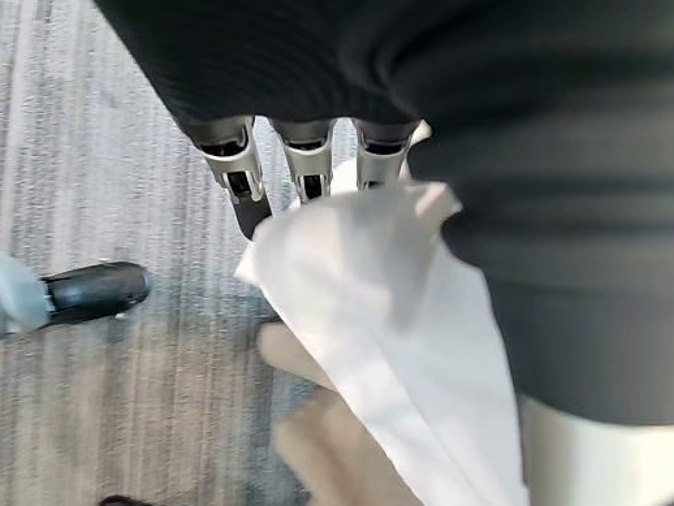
Q: Depth to the spot at (544, 409), please.
A: About 54 mm
Q: Report the depth value at the spot at (201, 396).
A: About 589 mm
Q: Estimate how far from the lens the spot at (11, 210) is.
A: About 553 mm
